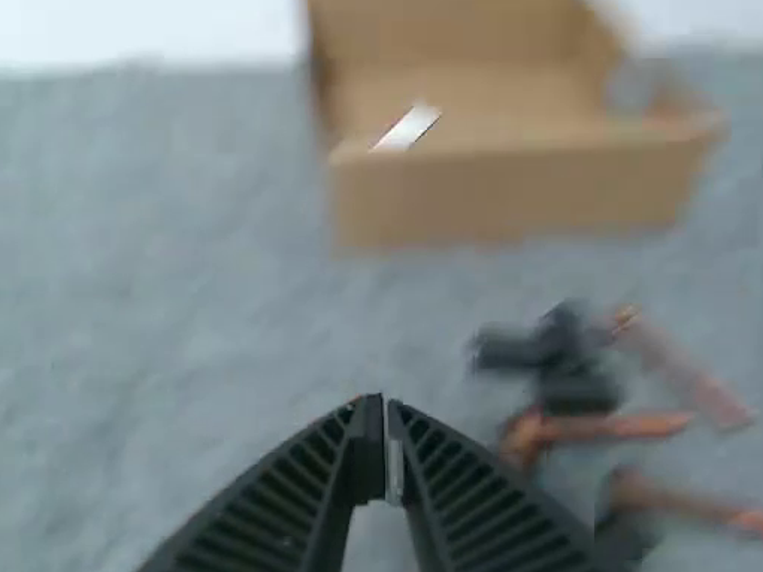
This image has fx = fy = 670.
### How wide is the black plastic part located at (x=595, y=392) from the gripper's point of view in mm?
My estimate is 15 millimeters.

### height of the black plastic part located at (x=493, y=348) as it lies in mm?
It stands 16 millimeters high.

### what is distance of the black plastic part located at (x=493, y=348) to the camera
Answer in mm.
The camera is 292 millimeters from the black plastic part located at (x=493, y=348).

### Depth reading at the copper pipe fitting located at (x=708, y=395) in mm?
The camera is 298 millimeters from the copper pipe fitting located at (x=708, y=395).

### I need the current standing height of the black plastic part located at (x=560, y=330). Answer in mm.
Its top is 16 millimeters up.

